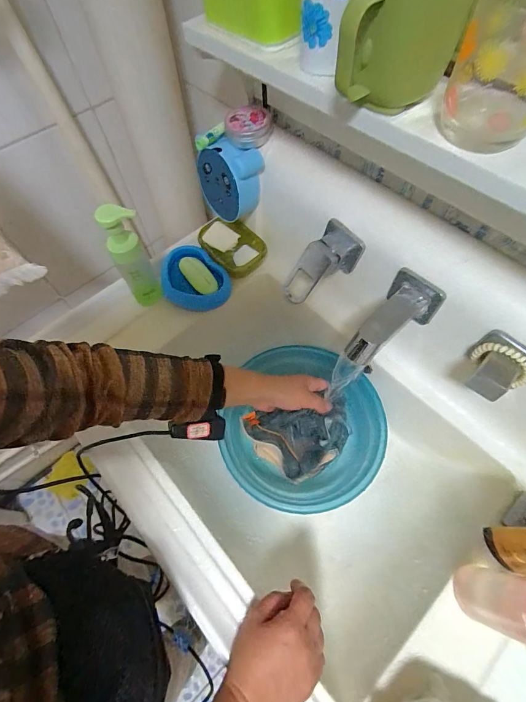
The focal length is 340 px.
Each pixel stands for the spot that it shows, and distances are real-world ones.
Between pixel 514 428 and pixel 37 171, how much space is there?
2.779 feet

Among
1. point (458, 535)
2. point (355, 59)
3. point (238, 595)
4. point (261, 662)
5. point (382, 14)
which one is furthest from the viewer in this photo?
point (458, 535)

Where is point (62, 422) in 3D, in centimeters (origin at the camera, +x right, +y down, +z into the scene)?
(-18.2, 6.4, 30.8)

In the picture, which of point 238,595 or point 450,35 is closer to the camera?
point 450,35

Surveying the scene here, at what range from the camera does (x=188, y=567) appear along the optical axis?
0.417 meters

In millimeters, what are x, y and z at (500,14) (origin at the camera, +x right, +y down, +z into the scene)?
(161, -229, 227)

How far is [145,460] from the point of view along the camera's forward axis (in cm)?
46.0

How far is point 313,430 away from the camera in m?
0.485

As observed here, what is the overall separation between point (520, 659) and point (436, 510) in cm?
15.7

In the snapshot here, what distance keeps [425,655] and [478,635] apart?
0.063 metres

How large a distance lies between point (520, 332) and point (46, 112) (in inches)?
30.38

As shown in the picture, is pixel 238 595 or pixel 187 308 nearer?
pixel 238 595

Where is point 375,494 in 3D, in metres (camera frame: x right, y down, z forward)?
(0.182, 0.231, 0.563)

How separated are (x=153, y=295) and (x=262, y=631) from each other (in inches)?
18.08

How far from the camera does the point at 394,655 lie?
1.253 ft

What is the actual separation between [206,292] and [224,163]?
0.630 ft

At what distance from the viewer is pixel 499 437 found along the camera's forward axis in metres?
0.464

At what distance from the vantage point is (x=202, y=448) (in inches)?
21.51

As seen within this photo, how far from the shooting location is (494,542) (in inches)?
15.51

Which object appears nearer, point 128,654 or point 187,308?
point 128,654

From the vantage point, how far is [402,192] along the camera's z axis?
1.391ft

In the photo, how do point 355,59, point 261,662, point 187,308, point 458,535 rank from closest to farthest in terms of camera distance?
1. point 355,59
2. point 261,662
3. point 458,535
4. point 187,308

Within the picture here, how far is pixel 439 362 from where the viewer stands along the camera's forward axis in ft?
1.563
